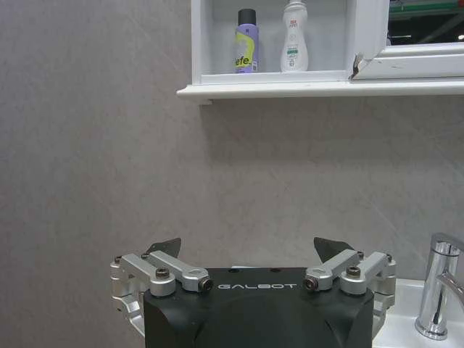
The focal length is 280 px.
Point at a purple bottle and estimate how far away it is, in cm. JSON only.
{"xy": [247, 32], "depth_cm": 52.5}
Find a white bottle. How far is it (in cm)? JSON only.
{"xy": [293, 61], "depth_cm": 49.8}
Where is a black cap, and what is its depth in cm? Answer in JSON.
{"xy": [247, 14], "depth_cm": 52.5}
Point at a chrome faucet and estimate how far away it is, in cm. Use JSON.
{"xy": [446, 246], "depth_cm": 47.4}
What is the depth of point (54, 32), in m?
0.66
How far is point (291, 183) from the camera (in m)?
0.61
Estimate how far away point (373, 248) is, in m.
0.59
